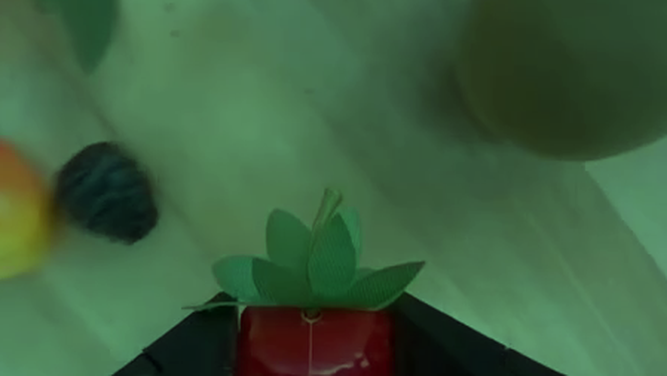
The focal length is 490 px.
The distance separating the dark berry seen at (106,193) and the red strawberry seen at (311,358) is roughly 0.063 m.
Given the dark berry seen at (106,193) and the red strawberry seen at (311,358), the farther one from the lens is the dark berry.
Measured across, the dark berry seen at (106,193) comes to 0.026 m.
